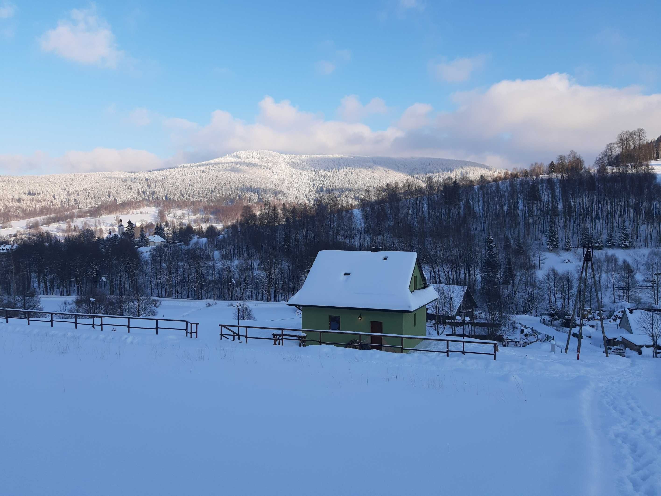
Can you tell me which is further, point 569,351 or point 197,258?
point 197,258

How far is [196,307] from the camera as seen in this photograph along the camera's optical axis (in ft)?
166

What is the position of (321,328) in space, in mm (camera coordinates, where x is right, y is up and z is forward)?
(-496, -4581, 23031)

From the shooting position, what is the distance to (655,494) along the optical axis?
5.72 metres

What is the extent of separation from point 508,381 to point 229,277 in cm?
6460

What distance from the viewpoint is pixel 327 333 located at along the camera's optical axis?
23078 millimetres

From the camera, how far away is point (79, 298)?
44.8 metres

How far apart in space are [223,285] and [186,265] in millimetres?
10946

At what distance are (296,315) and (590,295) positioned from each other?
3402 centimetres

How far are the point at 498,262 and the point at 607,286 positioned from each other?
15376mm

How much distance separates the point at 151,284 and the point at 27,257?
21261 mm

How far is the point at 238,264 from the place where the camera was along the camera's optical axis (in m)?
79.6

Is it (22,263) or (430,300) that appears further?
(22,263)

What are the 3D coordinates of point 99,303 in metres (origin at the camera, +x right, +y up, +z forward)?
(-23.91, -5.71, 42.09)

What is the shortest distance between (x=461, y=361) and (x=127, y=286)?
72551 mm

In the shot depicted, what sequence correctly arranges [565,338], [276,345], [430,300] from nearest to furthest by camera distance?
[276,345] → [430,300] → [565,338]

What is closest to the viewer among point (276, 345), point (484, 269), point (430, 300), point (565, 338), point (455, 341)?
point (455, 341)

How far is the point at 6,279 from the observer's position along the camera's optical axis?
6206 centimetres

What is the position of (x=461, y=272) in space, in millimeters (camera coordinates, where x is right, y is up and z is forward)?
(21676, -4119, 67375)

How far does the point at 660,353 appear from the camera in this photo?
3128 cm

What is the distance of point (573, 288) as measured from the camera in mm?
59625

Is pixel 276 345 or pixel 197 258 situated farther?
pixel 197 258

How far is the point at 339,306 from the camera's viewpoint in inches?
869
